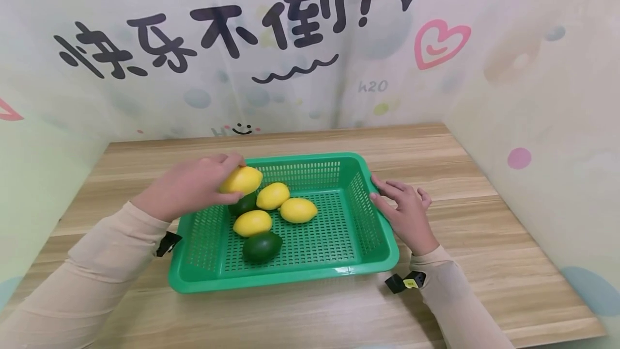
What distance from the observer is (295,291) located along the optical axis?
418 mm

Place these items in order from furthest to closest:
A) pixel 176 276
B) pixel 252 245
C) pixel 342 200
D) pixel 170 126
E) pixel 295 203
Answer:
pixel 170 126, pixel 342 200, pixel 295 203, pixel 252 245, pixel 176 276

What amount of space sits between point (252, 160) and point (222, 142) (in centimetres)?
20.9

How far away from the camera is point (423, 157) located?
64.0cm

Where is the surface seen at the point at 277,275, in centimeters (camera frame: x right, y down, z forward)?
(-4.9, 16.2, 33.7)

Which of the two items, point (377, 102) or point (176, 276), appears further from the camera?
point (377, 102)

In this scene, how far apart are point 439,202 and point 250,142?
0.527m

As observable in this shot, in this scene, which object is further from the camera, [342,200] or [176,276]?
[342,200]

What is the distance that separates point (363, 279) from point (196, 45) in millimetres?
599

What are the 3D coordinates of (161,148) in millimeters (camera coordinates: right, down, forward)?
(-412, -79, 638)

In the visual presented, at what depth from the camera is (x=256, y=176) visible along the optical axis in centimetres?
40.8

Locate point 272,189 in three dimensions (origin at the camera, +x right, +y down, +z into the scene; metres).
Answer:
(-0.083, 0.037, 0.498)

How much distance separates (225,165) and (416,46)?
52.6 centimetres

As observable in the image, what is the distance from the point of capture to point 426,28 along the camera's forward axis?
508 millimetres

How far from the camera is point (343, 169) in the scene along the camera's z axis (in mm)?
516

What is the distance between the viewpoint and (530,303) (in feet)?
1.339

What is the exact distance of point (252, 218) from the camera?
0.458 meters

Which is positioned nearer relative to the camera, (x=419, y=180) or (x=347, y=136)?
(x=419, y=180)

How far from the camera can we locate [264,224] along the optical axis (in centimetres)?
45.9

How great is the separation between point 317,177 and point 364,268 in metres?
0.262

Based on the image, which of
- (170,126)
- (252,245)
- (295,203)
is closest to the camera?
(252,245)

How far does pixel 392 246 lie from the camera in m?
0.367

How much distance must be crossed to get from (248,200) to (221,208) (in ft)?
0.221
